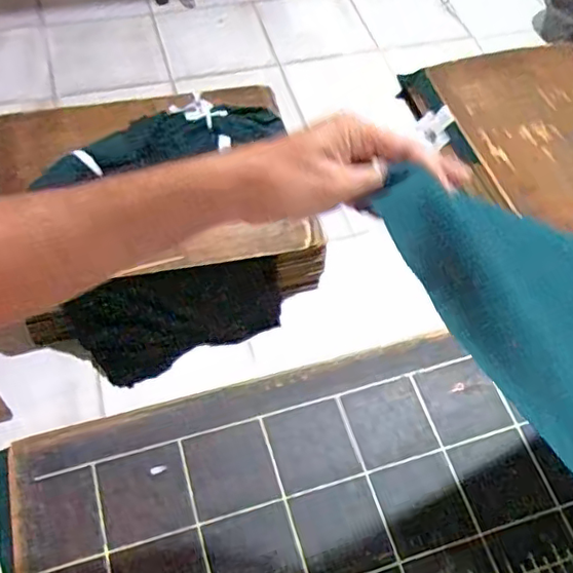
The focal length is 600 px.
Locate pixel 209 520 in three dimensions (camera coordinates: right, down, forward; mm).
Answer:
(-85, 259, 664)

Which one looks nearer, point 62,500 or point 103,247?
point 103,247

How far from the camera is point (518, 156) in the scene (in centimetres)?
191.2

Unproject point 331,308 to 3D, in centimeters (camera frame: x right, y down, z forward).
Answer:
(13.1, 6.5, 176.1)

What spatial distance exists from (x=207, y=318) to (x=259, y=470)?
0.957 m

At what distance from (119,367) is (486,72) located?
1.537 m

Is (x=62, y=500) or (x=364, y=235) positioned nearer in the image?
(x=62, y=500)

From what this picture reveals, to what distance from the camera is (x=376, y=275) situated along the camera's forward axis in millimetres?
1873

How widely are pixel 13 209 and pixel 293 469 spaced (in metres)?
0.450

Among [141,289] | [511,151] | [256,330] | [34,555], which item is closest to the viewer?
[34,555]

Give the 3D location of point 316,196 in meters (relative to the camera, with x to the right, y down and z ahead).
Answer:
(0.020, -0.058, 0.388)

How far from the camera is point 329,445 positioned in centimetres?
71.8

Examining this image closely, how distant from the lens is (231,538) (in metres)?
0.654

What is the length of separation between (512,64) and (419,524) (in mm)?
1815

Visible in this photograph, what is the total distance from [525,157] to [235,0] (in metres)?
1.341

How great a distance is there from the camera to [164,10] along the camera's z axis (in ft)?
7.906

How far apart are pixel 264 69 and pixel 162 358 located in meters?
1.267

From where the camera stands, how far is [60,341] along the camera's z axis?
5.094 ft

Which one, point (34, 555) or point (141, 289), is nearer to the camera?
point (34, 555)

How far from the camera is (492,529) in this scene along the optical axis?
0.674 m

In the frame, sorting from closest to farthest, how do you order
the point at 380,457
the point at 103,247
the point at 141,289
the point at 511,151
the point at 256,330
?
the point at 103,247 → the point at 380,457 → the point at 141,289 → the point at 256,330 → the point at 511,151

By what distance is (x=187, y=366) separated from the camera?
64.04 inches

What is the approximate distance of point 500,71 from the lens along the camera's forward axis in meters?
2.037
